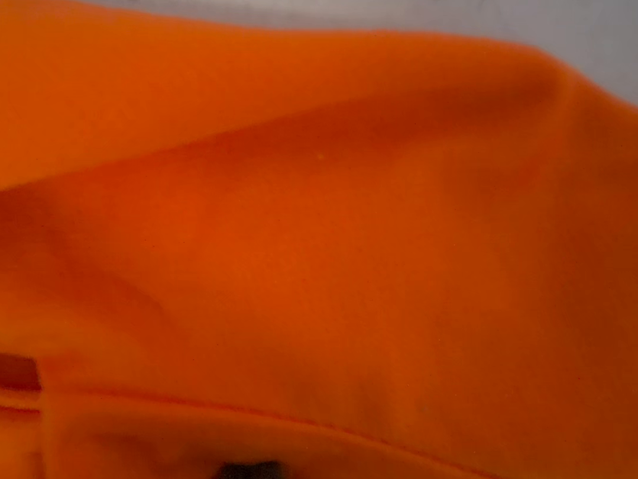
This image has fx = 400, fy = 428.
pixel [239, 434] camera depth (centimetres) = 7.9
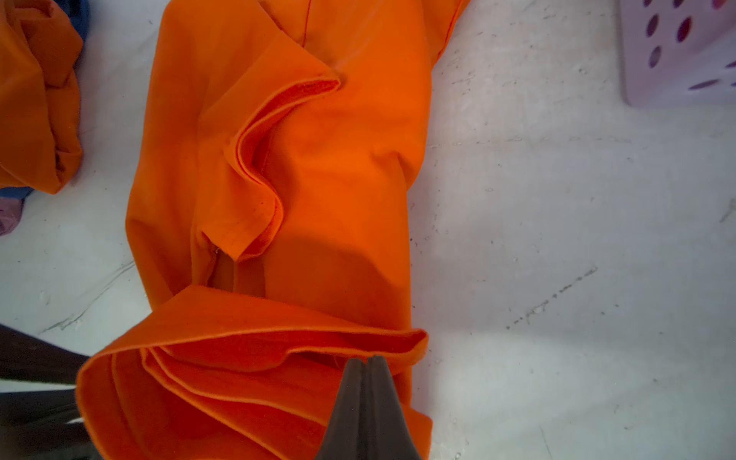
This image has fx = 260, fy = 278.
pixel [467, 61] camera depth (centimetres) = 16.4
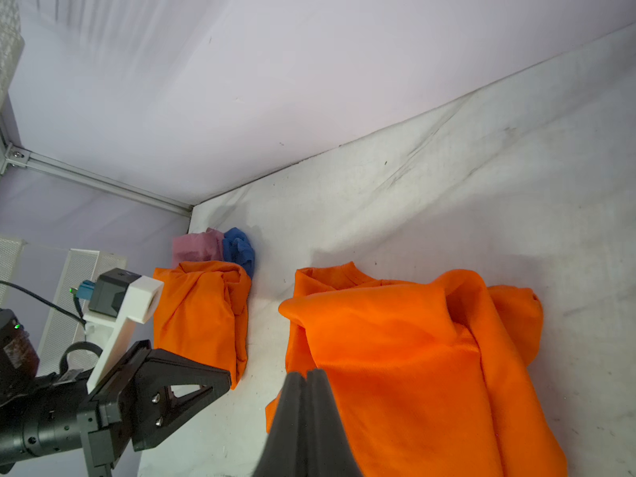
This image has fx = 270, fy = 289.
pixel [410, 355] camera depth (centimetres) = 20.4
